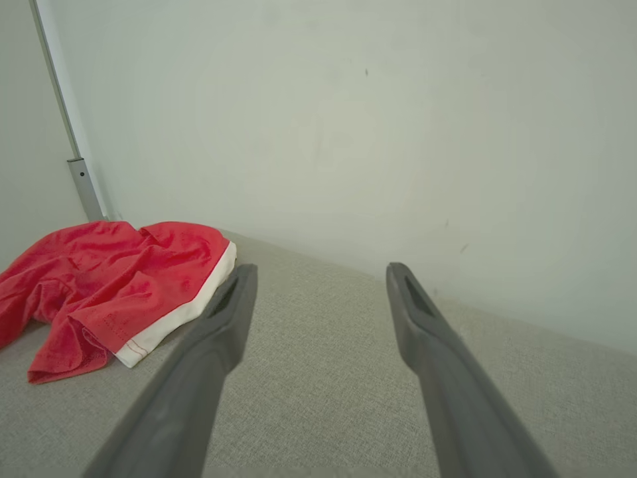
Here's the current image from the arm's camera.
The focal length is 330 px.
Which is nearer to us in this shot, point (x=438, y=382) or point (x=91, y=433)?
point (x=438, y=382)
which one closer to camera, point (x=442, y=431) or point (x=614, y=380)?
point (x=442, y=431)
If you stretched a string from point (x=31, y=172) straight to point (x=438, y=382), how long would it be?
118.5 centimetres
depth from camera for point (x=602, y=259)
38.4 centimetres
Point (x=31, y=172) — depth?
89.9 centimetres
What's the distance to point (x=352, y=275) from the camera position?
40.0 centimetres
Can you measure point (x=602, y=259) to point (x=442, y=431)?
45.9 centimetres
